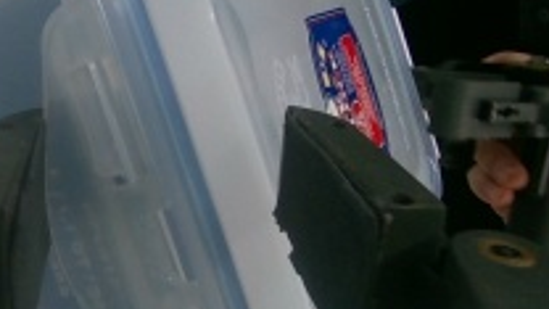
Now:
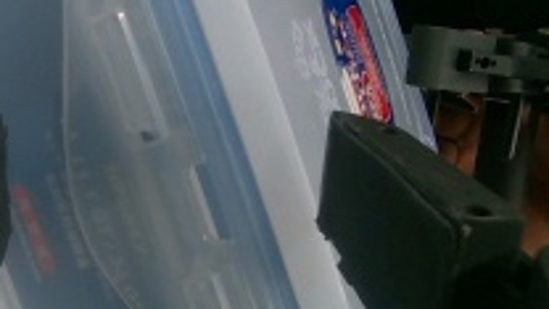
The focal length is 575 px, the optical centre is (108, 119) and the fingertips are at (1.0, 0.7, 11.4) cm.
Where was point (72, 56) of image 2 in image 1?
[51, 101]
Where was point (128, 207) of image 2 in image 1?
[102, 243]
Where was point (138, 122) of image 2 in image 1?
[109, 167]
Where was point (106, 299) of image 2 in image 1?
out of view
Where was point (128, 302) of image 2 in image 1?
out of view
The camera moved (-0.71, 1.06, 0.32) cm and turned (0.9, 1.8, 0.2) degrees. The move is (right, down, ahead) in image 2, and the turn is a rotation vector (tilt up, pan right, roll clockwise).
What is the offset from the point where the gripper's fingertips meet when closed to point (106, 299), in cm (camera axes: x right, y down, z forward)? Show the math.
Match in image 1: out of view, so can't triangulate
Depth by eye ≈ 10.1 cm
Right of the camera = (x - centre x) * depth / focal length = (106 - 108) * 10.1 / 575 = 0.0 cm
Down from the camera = (y - centre y) * depth / focal length = (299 - 119) * 10.1 / 575 = 3.2 cm
From the fingertips = (right, down, depth) - fingertips = (0.0, 3.2, 10.1) - (1.0, 0.7, 11.4) = (-1.0, 2.5, -1.3) cm
Would closing now pinch that exact spot? no
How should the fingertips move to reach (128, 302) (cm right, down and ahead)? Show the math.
Match in image 1: out of view, so can't triangulate
Depth by eye ≈ 9.7 cm
Right of the camera = (x - centre x) * depth / focal length = (128 - 108) * 9.7 / 575 = 0.3 cm
Down from the camera = (y - centre y) * depth / focal length = (302 - 119) * 9.7 / 575 = 3.1 cm
From the fingertips = (right, down, depth) - fingertips = (0.3, 3.1, 9.7) - (1.0, 0.7, 11.4) = (-0.7, 2.4, -1.7) cm
Would closing now pinch that exact spot? maybe
